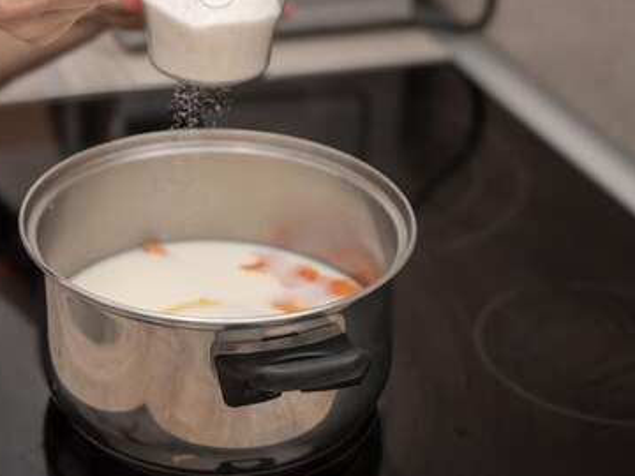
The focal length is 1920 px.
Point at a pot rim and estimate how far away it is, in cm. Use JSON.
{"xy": [230, 143], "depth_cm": 106.2}
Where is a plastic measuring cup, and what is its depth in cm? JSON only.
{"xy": [216, 14], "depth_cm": 99.8}
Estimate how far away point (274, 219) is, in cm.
109.1
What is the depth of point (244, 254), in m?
1.096
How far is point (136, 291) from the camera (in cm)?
105.3
